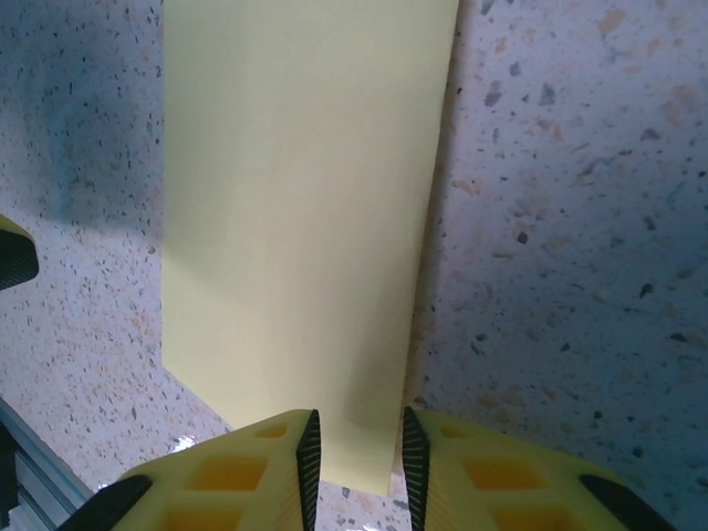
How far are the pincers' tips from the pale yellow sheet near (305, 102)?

It's 0.077 metres.

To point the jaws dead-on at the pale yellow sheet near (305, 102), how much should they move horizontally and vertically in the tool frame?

It's 0.014 metres left and 0.062 metres up in the gripper's frame.

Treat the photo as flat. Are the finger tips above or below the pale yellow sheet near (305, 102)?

The finger tips appear below the pale yellow sheet near (305, 102) in the photo.

